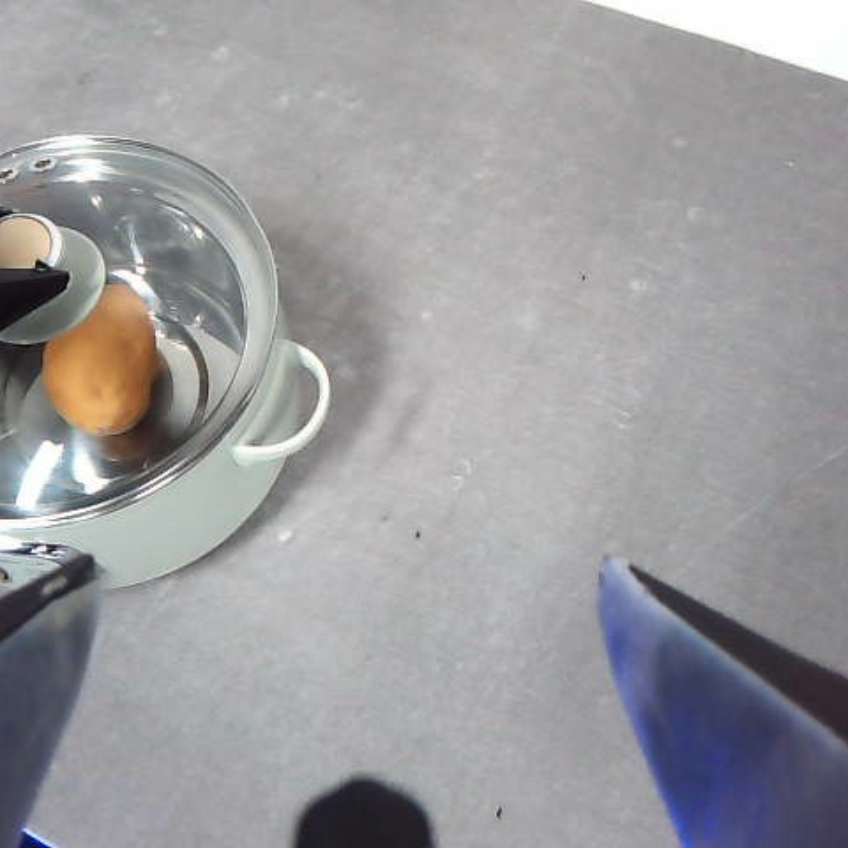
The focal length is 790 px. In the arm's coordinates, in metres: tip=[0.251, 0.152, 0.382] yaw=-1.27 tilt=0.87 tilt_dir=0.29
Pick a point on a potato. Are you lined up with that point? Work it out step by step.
Potato: at (99, 361)
Where the gripper would land if it went straight down: (334, 775)
Gap right in the image: about -0.136 m
Gap up in the image: about 0.202 m
Image right, in the arm's axes = (cos(yaw), sin(yaw)) = (cos(-1.27), sin(-1.27)) = (0.296, -0.955)
Image up, in the arm's axes = (-sin(yaw), cos(yaw)) = (0.955, 0.296)
Move = gap right * image right + gap up * image up = -0.136 * (0.296, -0.955) + 0.202 * (0.955, 0.296) = (0.153, 0.190) m
New position = tip + move = (0.251, 0.152) + (0.153, 0.190) = (0.404, 0.342) m
Distance to move = sqrt(0.153^2 + 0.190^2) = 0.244 m
Lined up (within 0.02 m)? 0.244 >= 0.02, so no
